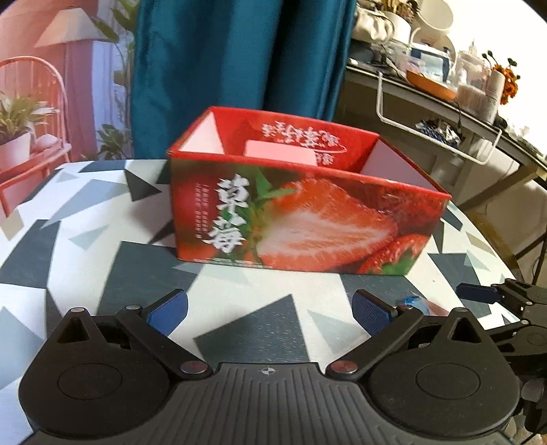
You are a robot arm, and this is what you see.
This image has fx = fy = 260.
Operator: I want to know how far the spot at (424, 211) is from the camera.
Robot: around 0.248 m
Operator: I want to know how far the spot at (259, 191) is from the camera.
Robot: around 0.224 m
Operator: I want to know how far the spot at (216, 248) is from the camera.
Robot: around 0.262 m
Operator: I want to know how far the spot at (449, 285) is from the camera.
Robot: around 0.308 m
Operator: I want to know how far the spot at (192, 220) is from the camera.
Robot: around 0.238 m
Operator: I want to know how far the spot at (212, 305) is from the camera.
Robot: around 0.242 m
